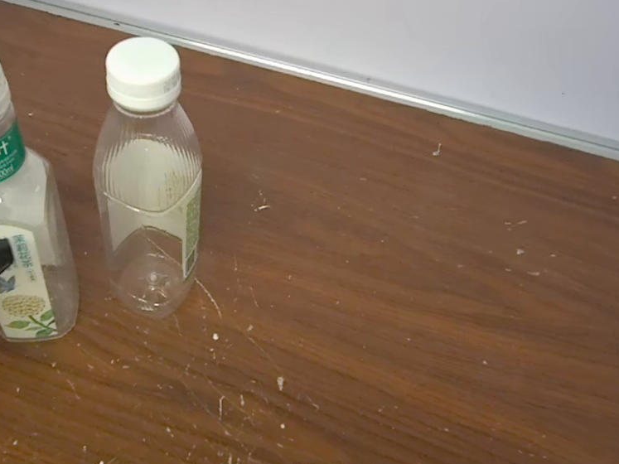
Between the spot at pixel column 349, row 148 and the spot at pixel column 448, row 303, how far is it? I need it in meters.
About 0.190 meters
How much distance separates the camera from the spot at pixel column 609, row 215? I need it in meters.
About 0.632 meters
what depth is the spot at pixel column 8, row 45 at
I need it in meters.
About 0.614 meters
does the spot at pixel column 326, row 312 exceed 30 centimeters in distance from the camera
Yes
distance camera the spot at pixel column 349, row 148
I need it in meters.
About 0.616 meters
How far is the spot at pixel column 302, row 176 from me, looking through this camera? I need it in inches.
About 22.5 inches
